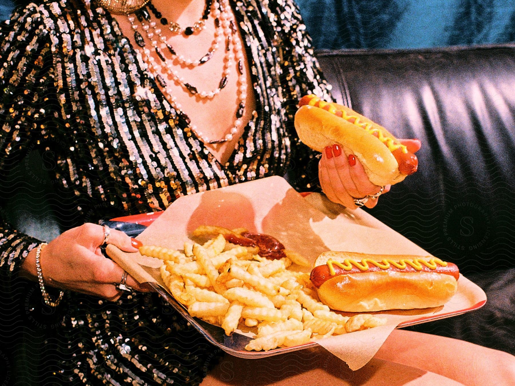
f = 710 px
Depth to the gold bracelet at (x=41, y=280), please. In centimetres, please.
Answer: 73.2
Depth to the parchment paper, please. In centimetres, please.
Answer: 75.6
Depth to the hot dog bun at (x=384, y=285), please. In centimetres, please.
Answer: 66.8
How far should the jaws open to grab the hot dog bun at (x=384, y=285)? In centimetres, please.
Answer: 5.1
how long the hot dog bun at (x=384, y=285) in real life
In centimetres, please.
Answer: 13.8
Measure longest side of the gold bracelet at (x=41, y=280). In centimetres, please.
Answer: 6.6
